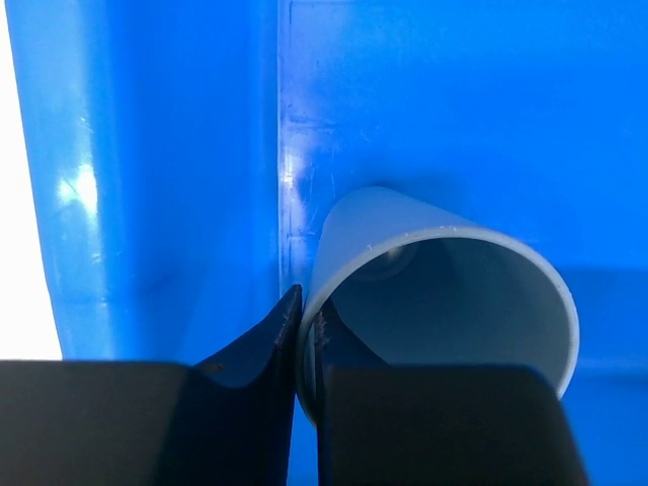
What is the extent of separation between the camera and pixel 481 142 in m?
0.241

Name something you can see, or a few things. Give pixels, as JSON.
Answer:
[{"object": "blue cup", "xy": [405, 217]}]

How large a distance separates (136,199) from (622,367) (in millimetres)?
311

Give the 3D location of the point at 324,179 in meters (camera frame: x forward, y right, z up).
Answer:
(0.248, 0.000, 0.042)

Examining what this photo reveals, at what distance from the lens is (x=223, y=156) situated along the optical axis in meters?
0.188

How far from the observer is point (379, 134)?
242 mm

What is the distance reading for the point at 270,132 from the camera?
0.238m

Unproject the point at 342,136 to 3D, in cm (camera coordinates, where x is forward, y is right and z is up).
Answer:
(24.2, 1.1, 6.7)

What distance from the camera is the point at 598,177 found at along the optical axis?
24.4cm

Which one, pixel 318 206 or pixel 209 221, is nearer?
pixel 209 221

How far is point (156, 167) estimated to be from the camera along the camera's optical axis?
132 millimetres

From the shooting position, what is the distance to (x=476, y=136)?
9.47 inches

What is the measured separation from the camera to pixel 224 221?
7.57 inches

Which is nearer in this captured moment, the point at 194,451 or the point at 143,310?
the point at 194,451

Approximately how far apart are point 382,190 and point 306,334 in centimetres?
13.4

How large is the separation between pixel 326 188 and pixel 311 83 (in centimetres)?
6.3

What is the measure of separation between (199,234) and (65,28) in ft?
0.274

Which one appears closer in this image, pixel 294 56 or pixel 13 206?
pixel 294 56
